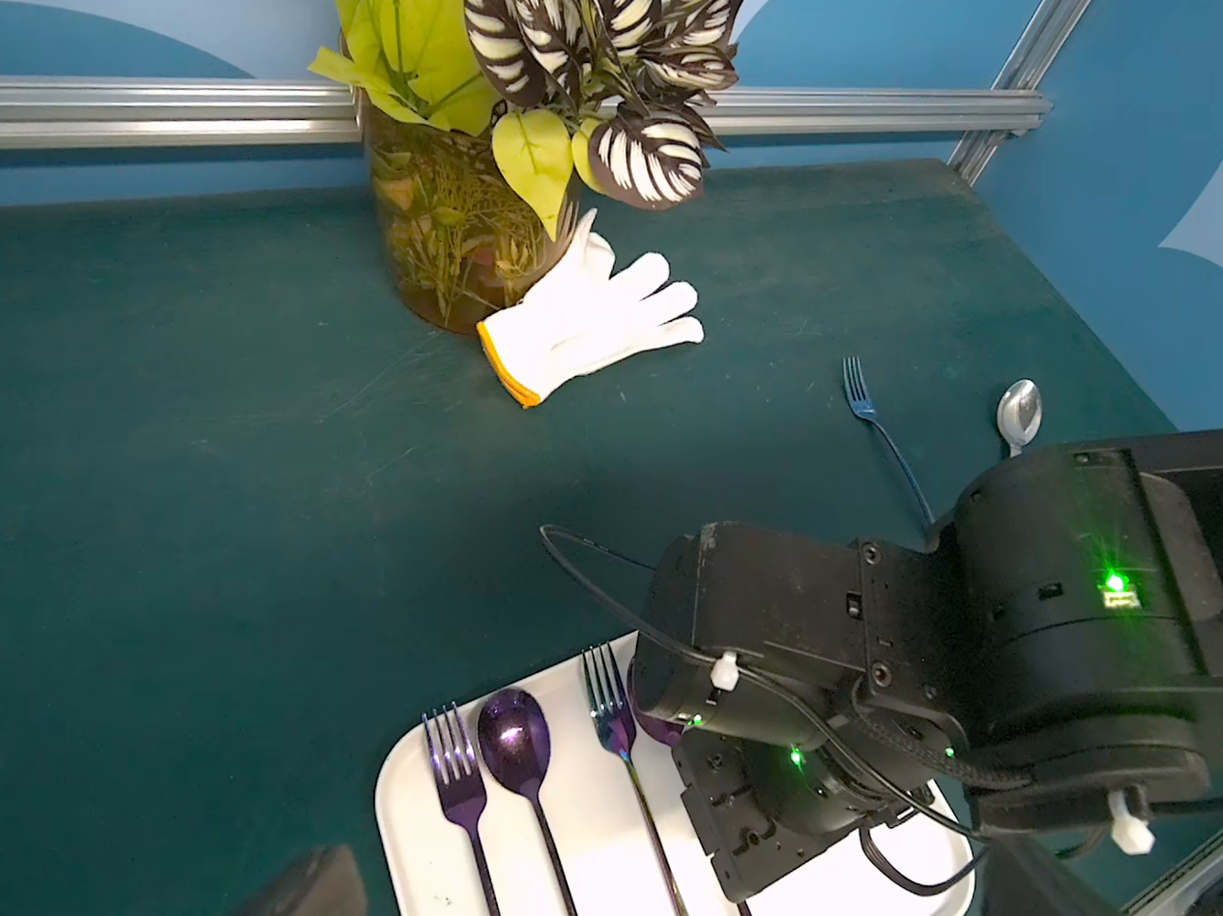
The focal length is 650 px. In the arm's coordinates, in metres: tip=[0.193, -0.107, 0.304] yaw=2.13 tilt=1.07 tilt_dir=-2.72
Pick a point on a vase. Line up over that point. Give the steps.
Vase: at (468, 244)
Where the gripper would land: (531, 911)
Offset right in the image ≈ -0.090 m
Offset up in the image ≈ 0.364 m
Image right, in the arm's axes = (cos(yaw), sin(yaw)) = (cos(2.13), sin(2.13)) = (-0.531, 0.848)
Image up, in the arm's axes = (-sin(yaw), cos(yaw)) = (-0.848, -0.531)
Move = offset right × image right + offset up × image up = -0.090 × (-0.531, 0.848) + 0.364 × (-0.848, -0.531) = (-0.261, -0.270) m
New position = tip + move = (0.193, -0.107) + (-0.261, -0.270) = (-0.068, -0.377) m
Length of the move = √((-0.261)² + (-0.270)²) = 0.376 m
Already lined up (within 0.02 m)? 0.376 ≥ 0.02, so no
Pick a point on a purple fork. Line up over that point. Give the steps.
Purple fork: at (449, 743)
Where the gripper would land: (531, 911)
Offset right in the image ≈ -0.053 m
Offset up in the image ≈ 0.073 m
Image right, in the arm's axes = (cos(yaw), sin(yaw)) = (cos(2.13), sin(2.13)) = (-0.531, 0.848)
Image up, in the arm's axes = (-sin(yaw), cos(yaw)) = (-0.848, -0.531)
Move = offset right × image right + offset up × image up = -0.053 × (-0.531, 0.848) + 0.073 × (-0.848, -0.531) = (-0.034, -0.084) m
New position = tip + move = (0.193, -0.107) + (-0.034, -0.084) = (0.159, -0.191) m
Length of the move = √((-0.034)² + (-0.084)²) = 0.091 m
Already lined up (within 0.02 m)? 0.091 ≥ 0.02, so no
